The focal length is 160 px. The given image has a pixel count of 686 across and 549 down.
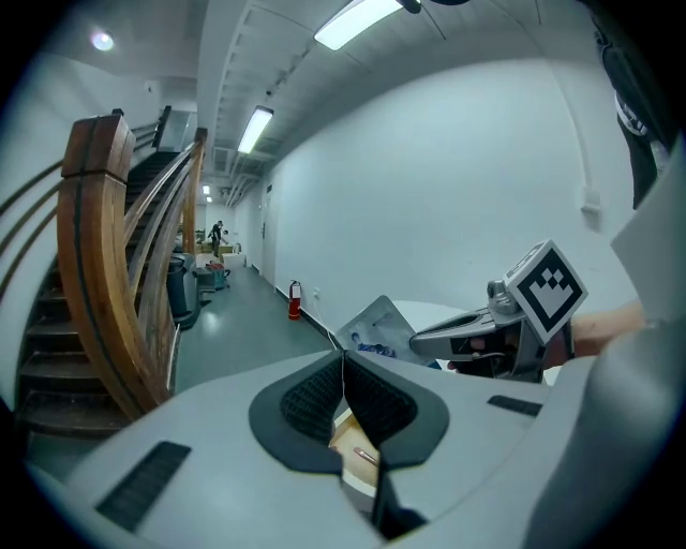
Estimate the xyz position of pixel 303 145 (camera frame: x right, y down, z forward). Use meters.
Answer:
(-0.488, -1.646, 1.823)

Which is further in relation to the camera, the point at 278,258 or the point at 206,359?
the point at 278,258

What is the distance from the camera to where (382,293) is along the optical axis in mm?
1075

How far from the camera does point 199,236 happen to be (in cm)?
385.0

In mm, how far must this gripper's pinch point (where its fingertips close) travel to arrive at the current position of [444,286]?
848

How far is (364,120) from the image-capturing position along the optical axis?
106.3cm

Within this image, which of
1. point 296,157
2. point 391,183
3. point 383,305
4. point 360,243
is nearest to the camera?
point 383,305

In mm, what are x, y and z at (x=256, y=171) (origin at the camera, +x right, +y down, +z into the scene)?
(-2027, -2377, 3323)

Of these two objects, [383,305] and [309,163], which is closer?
[383,305]

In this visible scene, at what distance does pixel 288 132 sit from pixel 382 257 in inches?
105.44

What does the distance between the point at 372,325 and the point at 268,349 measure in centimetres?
149.7

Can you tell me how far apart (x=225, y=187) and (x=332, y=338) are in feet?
15.833

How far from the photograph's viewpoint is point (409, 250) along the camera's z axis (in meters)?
0.910

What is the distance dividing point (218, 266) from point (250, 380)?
10.077ft

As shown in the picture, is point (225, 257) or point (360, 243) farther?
point (225, 257)

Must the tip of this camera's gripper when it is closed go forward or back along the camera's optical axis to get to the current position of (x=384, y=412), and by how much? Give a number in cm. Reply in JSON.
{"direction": "back", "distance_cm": 4.5}

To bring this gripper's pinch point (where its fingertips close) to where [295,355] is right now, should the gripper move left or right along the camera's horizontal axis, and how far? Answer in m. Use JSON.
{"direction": "left", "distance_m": 0.412}

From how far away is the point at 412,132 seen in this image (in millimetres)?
800

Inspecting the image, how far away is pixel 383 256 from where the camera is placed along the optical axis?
1.056 m

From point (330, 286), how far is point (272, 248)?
1.734 m

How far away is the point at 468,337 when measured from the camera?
0.420ft

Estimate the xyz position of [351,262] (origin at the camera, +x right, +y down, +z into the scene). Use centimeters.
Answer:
(8.1, -5.8, 129.1)

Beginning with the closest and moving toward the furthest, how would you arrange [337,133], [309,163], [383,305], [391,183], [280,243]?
[383,305] → [391,183] → [337,133] → [309,163] → [280,243]

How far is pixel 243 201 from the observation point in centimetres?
418.4

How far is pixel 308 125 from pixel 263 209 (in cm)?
201.7

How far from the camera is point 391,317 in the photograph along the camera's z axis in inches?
8.25

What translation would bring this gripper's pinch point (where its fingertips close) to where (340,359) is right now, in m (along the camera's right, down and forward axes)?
(-0.008, 0.005, -0.013)
